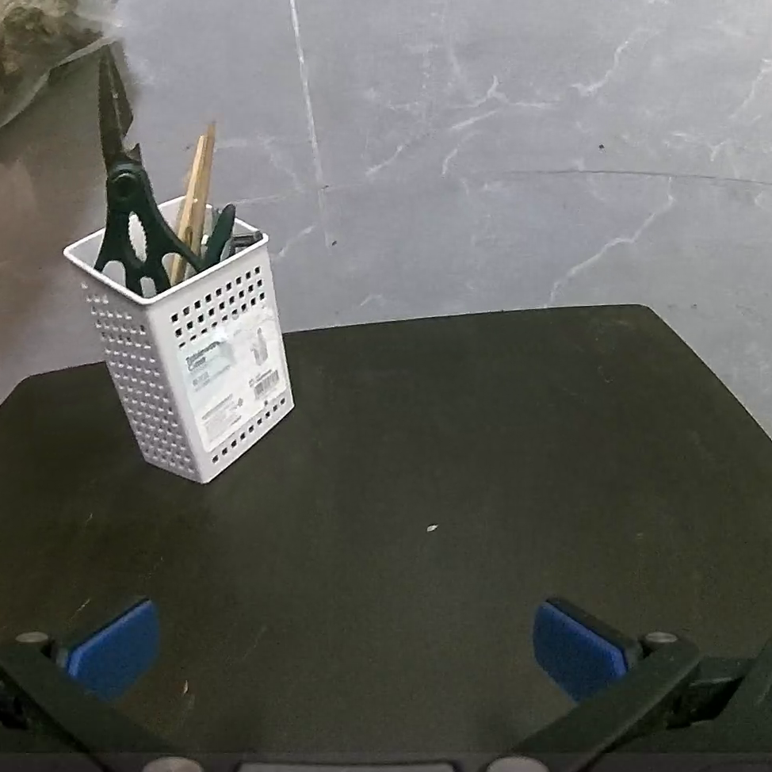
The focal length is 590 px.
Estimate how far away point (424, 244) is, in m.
0.528
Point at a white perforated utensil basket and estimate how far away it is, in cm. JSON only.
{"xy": [195, 358], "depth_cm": 36.0}
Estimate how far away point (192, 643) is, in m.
0.298
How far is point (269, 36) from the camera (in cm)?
41.1
